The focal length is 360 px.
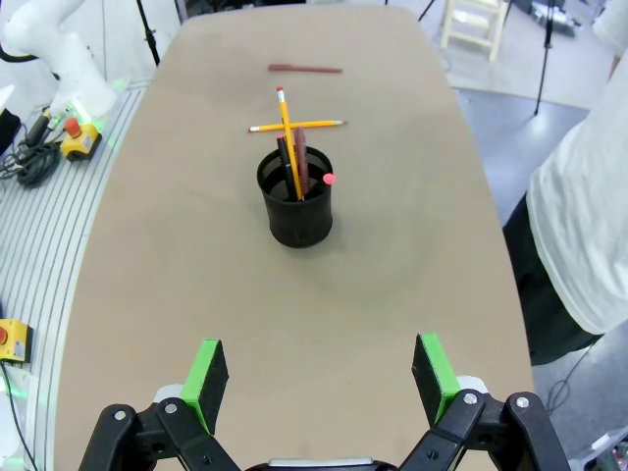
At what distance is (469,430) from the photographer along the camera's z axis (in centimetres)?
7.7

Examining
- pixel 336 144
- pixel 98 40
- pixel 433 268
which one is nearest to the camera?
pixel 433 268

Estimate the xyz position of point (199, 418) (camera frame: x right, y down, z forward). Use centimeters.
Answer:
(-3.6, 5.4, 9.9)

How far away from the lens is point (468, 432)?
0.251 ft

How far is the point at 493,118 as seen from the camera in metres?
1.898

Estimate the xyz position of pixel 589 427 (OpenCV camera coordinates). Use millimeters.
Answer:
(1077, 710, 961)

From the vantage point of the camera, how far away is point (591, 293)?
452mm

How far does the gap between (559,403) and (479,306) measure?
1084 mm

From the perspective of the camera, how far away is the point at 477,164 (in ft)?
1.665

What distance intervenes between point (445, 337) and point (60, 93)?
1.000 m

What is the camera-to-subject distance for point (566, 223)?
0.476 meters

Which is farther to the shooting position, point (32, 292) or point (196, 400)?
point (32, 292)

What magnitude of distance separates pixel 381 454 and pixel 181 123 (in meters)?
0.583

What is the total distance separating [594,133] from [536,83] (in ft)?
7.640

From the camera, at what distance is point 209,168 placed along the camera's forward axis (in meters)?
0.516

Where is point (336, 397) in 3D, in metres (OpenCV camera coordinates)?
(0.023, 0.163, 0.360)

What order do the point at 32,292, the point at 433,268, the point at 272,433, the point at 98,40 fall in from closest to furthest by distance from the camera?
1. the point at 272,433
2. the point at 433,268
3. the point at 32,292
4. the point at 98,40

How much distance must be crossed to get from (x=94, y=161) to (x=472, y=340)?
33.32 inches

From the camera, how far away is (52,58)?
58.7 cm

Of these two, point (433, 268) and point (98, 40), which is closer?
point (433, 268)

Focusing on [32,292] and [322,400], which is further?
[32,292]

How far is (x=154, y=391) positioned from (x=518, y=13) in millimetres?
4232

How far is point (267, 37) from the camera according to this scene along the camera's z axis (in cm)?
69.6
